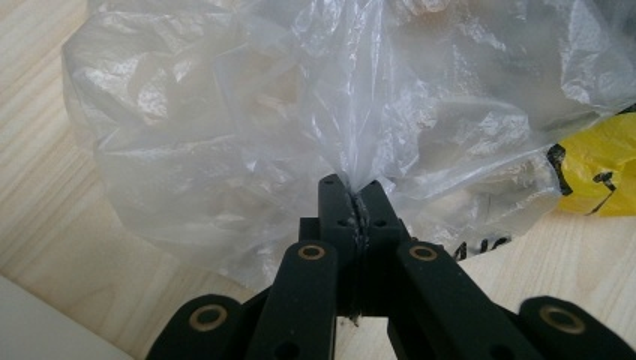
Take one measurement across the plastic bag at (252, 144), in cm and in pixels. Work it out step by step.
Real span ≈ 17.4 cm
Edges: (83, 144), (552, 144)
Apparent span = 552 − 83 = 469 px
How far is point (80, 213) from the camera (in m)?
0.13
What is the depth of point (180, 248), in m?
0.10
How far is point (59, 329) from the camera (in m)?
0.12
